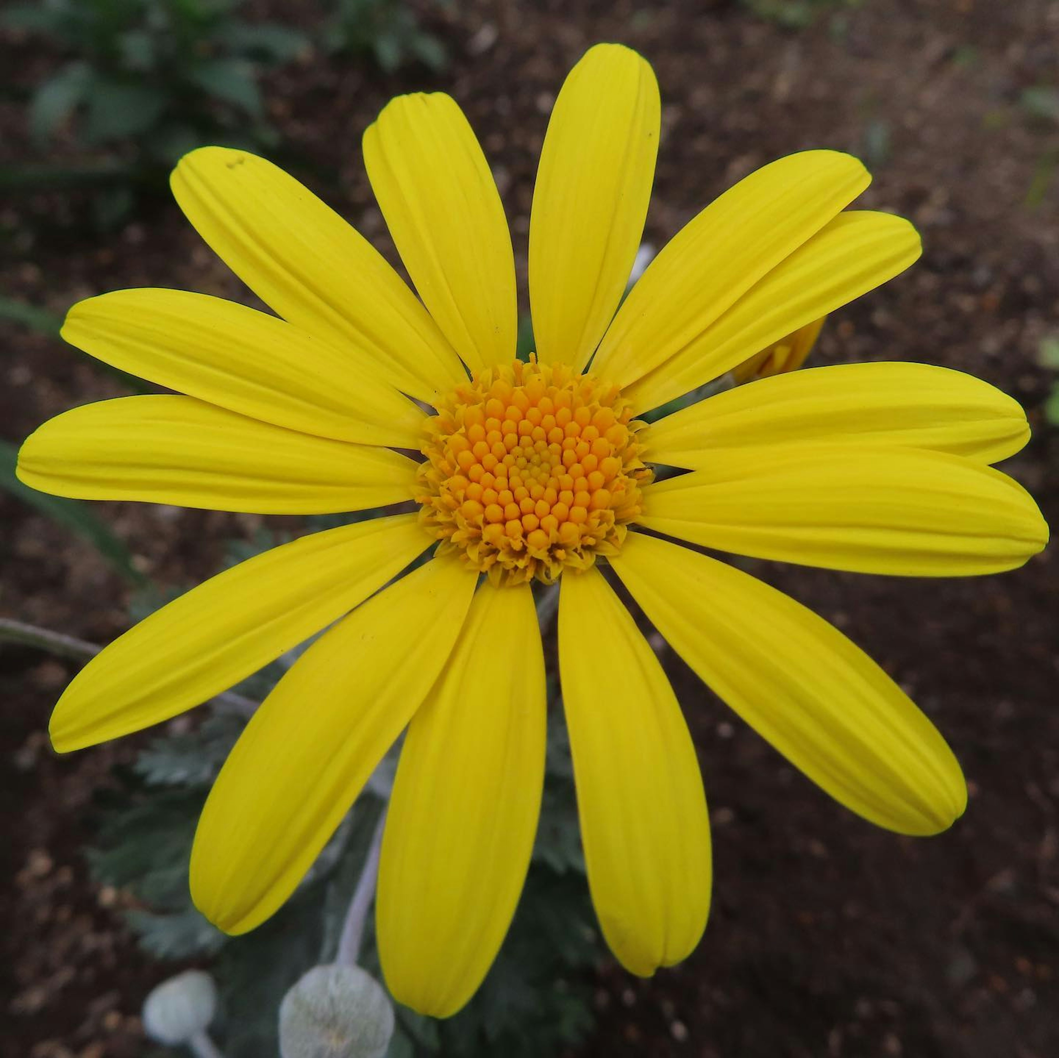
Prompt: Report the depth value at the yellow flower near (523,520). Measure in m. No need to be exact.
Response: 0.09 meters

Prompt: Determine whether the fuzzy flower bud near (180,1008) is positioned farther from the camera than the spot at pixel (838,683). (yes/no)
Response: yes

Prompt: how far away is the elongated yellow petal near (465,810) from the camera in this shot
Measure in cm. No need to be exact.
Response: 7 centimeters

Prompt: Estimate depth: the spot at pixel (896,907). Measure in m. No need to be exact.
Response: 0.13 meters

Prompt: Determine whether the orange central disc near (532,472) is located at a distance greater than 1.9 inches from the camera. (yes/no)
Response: yes

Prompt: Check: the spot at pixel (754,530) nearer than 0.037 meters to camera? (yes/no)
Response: no

